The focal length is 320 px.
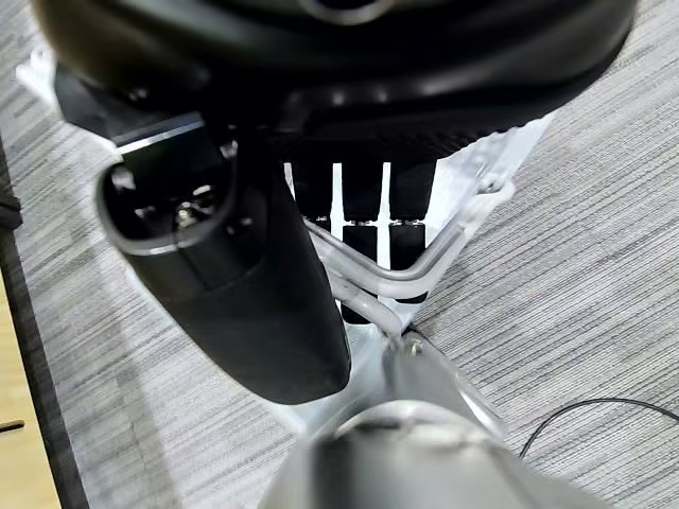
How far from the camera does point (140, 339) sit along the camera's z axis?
2.453 ft

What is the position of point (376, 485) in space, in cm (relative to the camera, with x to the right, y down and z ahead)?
(1.6, 9.7, 14.1)

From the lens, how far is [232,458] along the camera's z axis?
64.5cm

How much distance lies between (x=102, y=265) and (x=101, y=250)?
4.0 cm

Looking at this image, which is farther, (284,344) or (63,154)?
(63,154)

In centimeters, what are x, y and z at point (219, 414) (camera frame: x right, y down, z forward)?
(-24.9, 31.0, 66.9)

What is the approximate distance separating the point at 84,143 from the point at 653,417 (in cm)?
140.8

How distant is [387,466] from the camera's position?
0.509 feet

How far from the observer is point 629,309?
1.742 ft

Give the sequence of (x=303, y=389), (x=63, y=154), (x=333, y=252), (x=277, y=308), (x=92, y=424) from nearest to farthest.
1. (x=277, y=308)
2. (x=303, y=389)
3. (x=333, y=252)
4. (x=92, y=424)
5. (x=63, y=154)

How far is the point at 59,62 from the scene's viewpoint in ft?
0.154

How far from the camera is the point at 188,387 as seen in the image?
2.286ft

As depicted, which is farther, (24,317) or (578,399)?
(24,317)

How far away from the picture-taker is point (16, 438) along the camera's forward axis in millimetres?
615

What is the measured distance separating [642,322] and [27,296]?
1351mm

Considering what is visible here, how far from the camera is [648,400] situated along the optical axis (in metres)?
0.503

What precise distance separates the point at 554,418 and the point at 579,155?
464 millimetres

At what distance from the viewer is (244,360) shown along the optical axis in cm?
7.3

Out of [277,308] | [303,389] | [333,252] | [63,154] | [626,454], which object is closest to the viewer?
[277,308]

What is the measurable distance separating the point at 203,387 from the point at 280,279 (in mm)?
733

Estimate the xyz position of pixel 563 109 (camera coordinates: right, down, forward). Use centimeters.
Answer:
(42.4, -29.2, 60.7)

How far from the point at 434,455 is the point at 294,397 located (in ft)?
0.406

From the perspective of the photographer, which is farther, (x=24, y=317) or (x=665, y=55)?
(x=24, y=317)
